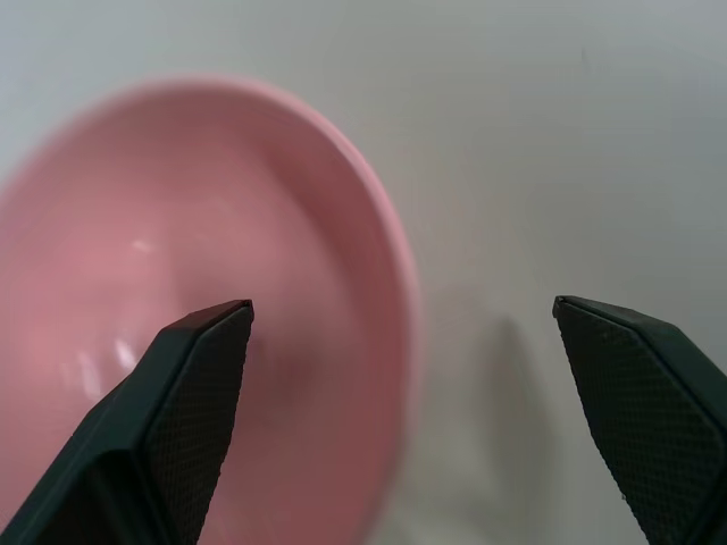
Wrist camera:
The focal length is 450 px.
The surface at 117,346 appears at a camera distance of 15.3 centimeters.
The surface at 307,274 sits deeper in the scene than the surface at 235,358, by 4.8 centimeters.
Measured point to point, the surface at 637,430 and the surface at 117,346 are 15.2 centimeters apart.
